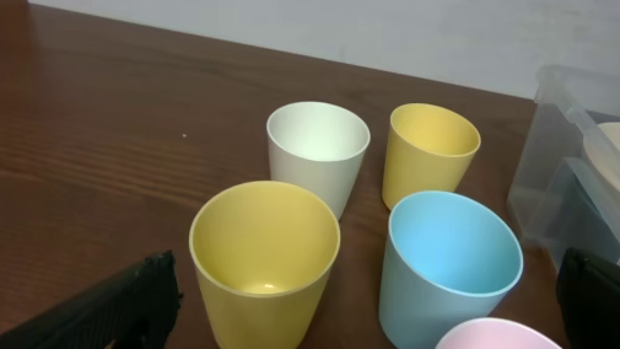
Operator: Which lies at a greater distance from the gripper's fingertips, the yellow cup at pixel [432, 138] or the pink cup at pixel [500, 329]?
Robot: yellow cup
Operator: To reach the blue cup at pixel [453, 257], which vertical direction in the picture must the yellow cup at pixel [432, 138] travel?
Robot: down
Operator: Camera stays still; the blue cup at pixel [453, 257] moves. Right or left to be horizontally centred?
Robot: left
Operator: Is the blue cup at pixel [453, 257] at a larger or smaller distance from the camera than the pink cup at pixel [500, 329]? Say farther or closer.
Robot: farther
